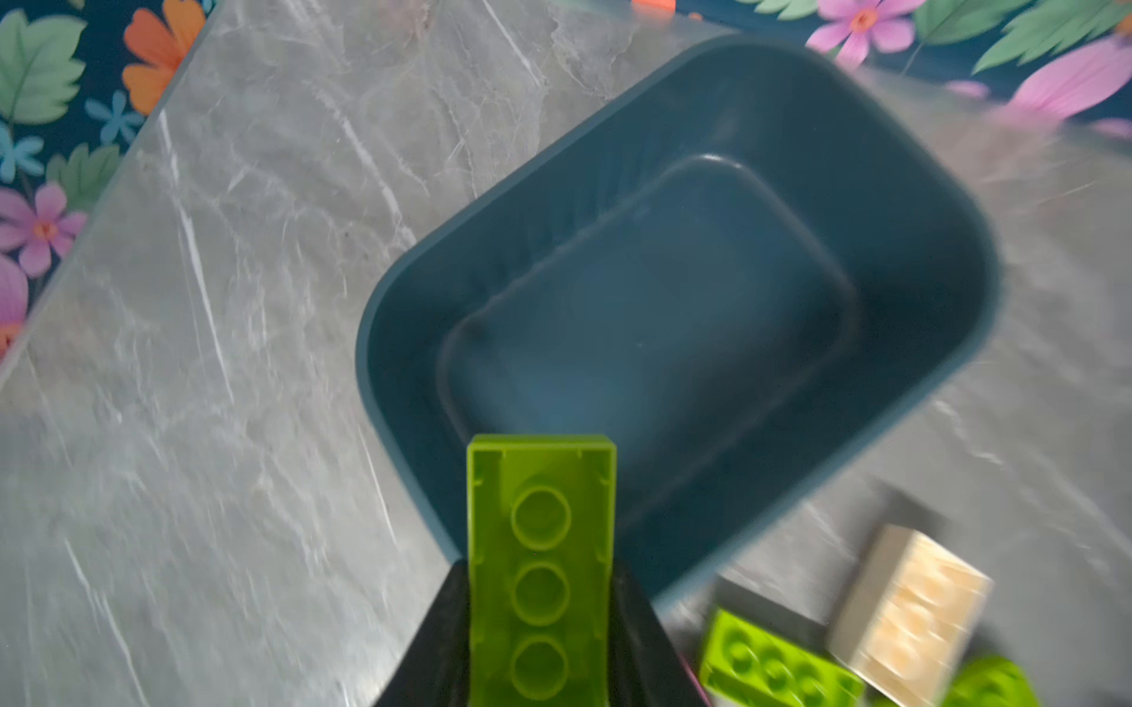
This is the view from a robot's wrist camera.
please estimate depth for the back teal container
21.9 cm
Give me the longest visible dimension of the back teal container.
24.1 cm
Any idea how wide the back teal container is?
16.2 cm
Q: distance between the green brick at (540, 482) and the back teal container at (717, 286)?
17.8 cm
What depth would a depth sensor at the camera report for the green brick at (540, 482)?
8.2 cm
